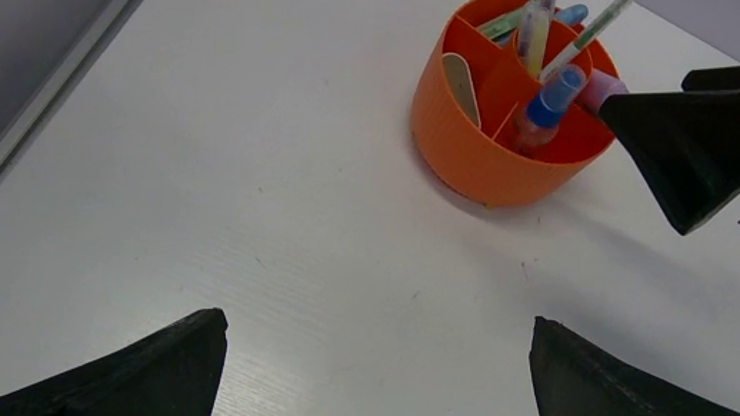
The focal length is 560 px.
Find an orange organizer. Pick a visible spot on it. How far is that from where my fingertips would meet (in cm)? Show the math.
Where the fingertips would meet: at (374, 326), depth ≈ 14.9 cm
Orange organizer: at (472, 159), depth ≈ 40.0 cm
Ahead = object depth − fingertip depth = 40.0 − 14.9 = 25.1 cm
Right of the fingertips ≈ 5.9 cm
Down from the fingertips ≈ -9.1 cm
Distance = √(ahead² + right² + down²) = √(25.1² + 5.9² + (-9.1)²) = 27.3 cm
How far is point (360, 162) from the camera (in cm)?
44.9
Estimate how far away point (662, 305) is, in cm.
48.8
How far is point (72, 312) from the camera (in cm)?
35.6
